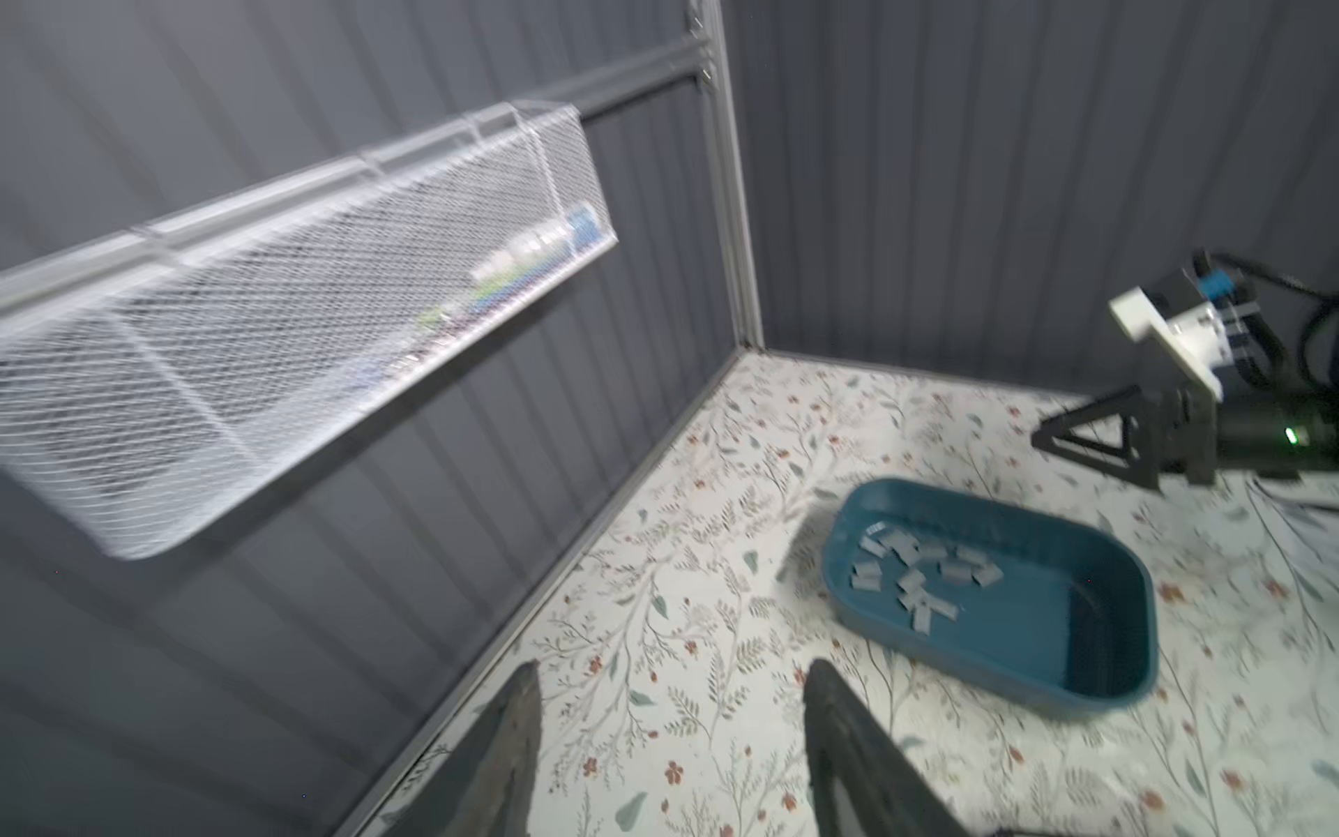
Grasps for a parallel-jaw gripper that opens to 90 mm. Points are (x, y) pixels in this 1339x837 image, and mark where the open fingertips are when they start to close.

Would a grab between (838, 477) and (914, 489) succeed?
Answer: No

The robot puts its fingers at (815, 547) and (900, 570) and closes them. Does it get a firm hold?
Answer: Yes

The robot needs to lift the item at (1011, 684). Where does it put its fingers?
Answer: [[969, 647], [999, 714]]

